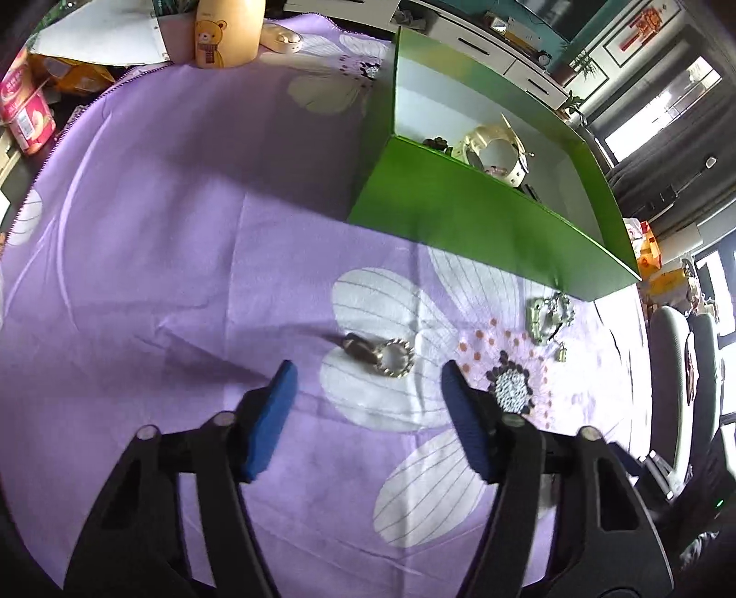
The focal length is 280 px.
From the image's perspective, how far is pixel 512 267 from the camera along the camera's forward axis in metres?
0.20

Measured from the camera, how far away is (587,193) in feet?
0.83

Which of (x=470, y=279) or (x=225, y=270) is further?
(x=470, y=279)

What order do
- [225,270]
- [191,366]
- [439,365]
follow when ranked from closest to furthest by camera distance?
[191,366] < [225,270] < [439,365]

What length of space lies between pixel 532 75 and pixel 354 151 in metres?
2.11

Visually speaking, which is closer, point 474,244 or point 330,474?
point 330,474

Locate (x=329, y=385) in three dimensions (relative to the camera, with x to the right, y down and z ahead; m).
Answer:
(-0.020, 0.047, 0.137)

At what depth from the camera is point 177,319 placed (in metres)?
0.12

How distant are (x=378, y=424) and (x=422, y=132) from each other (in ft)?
0.79

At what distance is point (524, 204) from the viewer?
13.1cm

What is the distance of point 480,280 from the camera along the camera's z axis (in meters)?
0.20

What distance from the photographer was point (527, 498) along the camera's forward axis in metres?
0.04

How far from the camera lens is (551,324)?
211 millimetres

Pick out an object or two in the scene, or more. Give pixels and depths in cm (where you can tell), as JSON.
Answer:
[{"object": "small ring", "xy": [384, 357]}, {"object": "cream watch", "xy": [495, 150], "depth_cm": 26.7}, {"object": "purple cloth", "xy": [161, 221], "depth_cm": 13.0}, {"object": "green box", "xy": [483, 221], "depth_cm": 15.3}, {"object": "silver chain", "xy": [548, 315]}]

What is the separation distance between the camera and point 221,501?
42 millimetres

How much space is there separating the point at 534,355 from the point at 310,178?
212mm

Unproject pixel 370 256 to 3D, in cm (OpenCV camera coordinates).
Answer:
(0.1, -2.1, 17.0)
